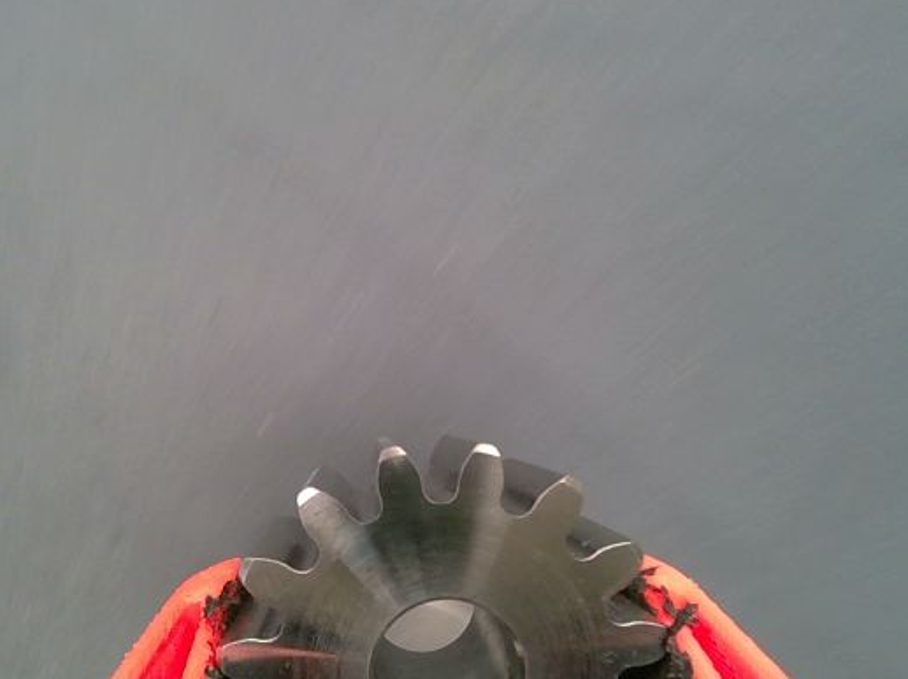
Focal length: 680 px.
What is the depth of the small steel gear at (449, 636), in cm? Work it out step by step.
Actual size ≈ 4.6 cm
Edge pixels: (237, 636), (661, 636)
Apparent size = 661 - 237 = 424 px
Distance = focal length · actual size / apparent size = 680 · 4.6 / 424 = 7.4 cm
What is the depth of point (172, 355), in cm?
16.8
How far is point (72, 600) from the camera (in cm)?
16.2
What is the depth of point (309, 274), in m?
0.171
